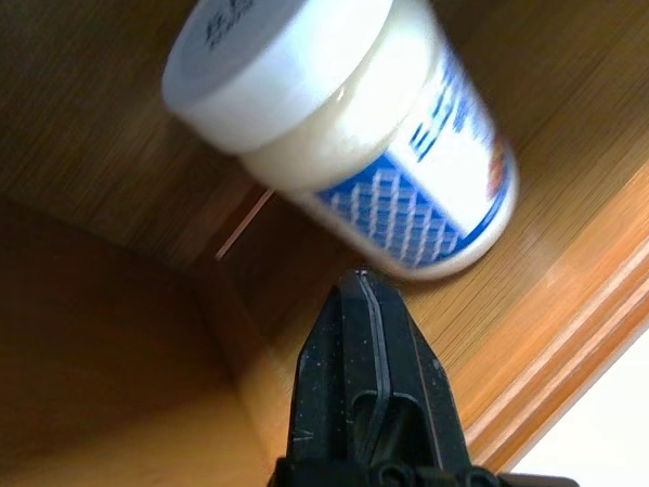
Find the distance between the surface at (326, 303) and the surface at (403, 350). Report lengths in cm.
2.3 centimetres
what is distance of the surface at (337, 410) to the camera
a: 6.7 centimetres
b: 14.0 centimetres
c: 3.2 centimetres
a: 6.7 centimetres
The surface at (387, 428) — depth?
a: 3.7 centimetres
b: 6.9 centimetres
b: 6.9 centimetres
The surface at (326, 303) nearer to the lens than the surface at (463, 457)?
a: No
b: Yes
a: No
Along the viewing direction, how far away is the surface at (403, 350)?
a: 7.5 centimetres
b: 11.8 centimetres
a: 7.5 centimetres
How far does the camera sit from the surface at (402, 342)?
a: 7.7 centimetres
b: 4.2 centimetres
a: 7.7 centimetres
